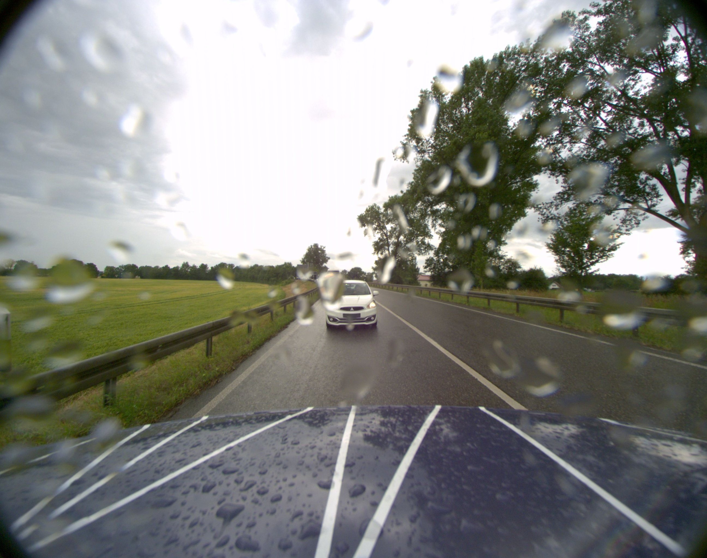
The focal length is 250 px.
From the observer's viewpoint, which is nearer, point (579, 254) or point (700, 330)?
point (700, 330)

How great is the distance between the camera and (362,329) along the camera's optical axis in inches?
309

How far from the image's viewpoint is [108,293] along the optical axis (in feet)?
141

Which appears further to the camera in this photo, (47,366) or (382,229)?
(382,229)

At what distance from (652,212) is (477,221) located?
15.1 metres

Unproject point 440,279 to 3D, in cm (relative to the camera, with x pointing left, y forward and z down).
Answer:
(-2111, 6126, -50)

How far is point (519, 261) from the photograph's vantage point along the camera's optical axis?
47.8 metres

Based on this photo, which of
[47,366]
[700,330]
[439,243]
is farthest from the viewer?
[439,243]

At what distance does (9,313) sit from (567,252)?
41292 mm

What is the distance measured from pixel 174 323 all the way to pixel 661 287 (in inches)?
1578

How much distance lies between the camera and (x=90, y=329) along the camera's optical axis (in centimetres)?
1367

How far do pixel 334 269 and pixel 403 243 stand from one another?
69.3 ft

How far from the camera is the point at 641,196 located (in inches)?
969

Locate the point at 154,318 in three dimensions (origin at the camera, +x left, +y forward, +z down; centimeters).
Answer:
(1452, 1799, 269)

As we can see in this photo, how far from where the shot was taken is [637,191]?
23.6 metres

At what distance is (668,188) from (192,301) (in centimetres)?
5192

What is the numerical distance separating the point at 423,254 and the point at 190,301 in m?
51.8

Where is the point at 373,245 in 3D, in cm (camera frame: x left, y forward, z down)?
(-456, 6105, -880)

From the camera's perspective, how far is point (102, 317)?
18.1m

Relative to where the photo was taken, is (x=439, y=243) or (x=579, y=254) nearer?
(x=579, y=254)

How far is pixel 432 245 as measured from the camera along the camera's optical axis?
61585 millimetres

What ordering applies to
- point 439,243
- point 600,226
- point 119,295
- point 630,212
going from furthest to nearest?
point 439,243, point 119,295, point 630,212, point 600,226

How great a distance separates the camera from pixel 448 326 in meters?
8.24
